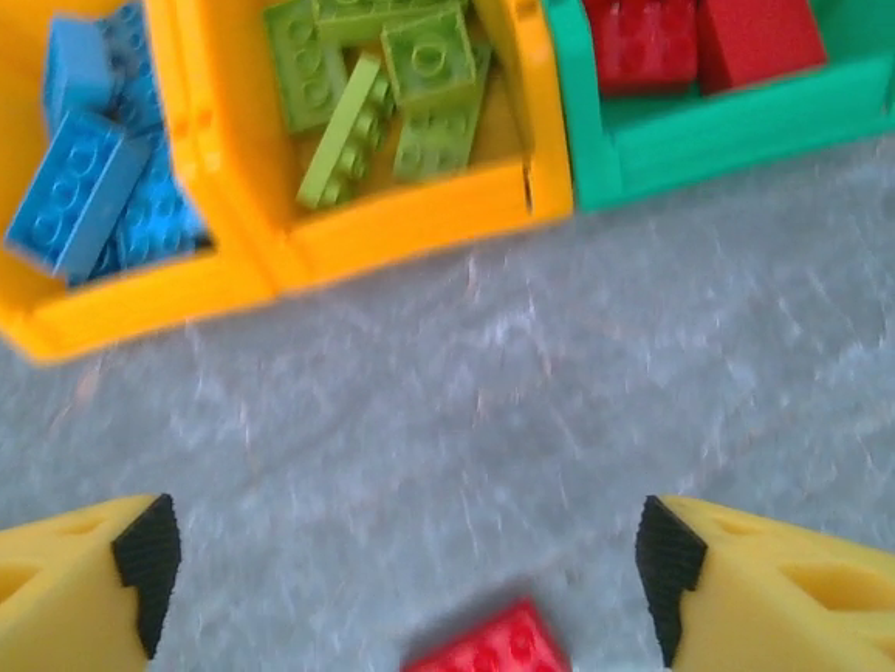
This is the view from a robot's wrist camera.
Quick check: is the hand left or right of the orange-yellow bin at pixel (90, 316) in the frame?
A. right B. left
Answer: A.
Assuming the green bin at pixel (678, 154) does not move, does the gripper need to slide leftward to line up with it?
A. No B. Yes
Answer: A.
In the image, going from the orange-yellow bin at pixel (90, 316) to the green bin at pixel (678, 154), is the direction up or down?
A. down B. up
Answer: B.
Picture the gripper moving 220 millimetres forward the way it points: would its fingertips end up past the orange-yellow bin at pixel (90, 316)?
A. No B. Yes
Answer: B.
